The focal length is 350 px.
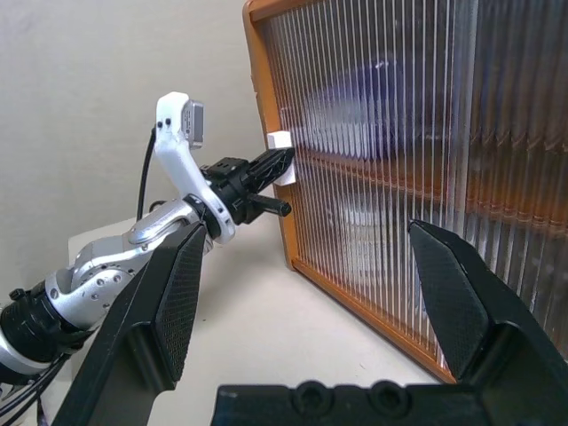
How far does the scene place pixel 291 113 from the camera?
0.36 meters

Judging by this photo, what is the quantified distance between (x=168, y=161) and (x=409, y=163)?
184 millimetres

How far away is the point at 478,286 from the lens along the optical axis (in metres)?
0.07

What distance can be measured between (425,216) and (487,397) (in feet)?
0.61

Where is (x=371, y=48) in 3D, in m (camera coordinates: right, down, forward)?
(0.062, -0.111, 0.236)

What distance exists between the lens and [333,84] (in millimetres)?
282

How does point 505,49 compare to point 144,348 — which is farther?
point 505,49

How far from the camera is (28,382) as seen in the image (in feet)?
0.94

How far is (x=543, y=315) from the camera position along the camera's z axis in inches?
8.11

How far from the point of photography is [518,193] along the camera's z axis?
0.19 m

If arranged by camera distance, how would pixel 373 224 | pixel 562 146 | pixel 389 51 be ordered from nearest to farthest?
pixel 562 146
pixel 389 51
pixel 373 224

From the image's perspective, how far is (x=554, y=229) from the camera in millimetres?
184

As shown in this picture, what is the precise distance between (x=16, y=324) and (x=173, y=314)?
27.6 centimetres

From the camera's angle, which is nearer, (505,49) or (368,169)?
(505,49)

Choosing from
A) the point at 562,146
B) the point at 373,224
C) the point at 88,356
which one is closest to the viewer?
the point at 88,356

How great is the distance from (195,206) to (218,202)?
0.066 feet

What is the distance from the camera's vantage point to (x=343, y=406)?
61 mm

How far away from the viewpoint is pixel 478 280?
0.08 meters

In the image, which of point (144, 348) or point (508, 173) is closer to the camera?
point (144, 348)

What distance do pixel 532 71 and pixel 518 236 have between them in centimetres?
9.0

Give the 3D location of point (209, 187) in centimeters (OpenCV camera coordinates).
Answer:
(-6.1, -2.1, 30.2)

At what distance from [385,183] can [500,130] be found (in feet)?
0.31

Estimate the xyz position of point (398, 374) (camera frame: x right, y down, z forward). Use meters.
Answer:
(0.103, 0.141, 0.301)
